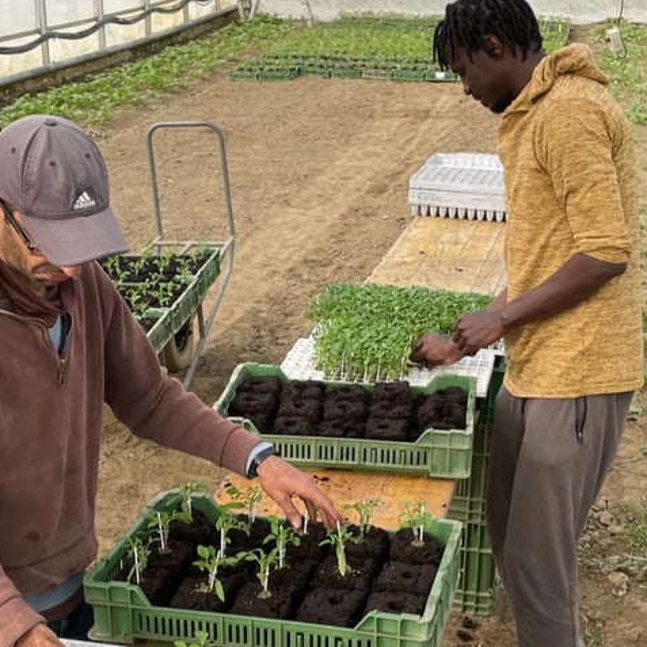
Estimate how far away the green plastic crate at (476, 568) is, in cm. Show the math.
Opposite edges: (483, 523), (473, 614)
True size: about 34.4 cm
Apparent size = sqrt((483 - 473)^2 + (614 - 523)^2) = 92 px
Focal length: about 1080 px
Distance = focal length * true size / apparent size = 1080 * 34.4 / 92 = 403.8 cm
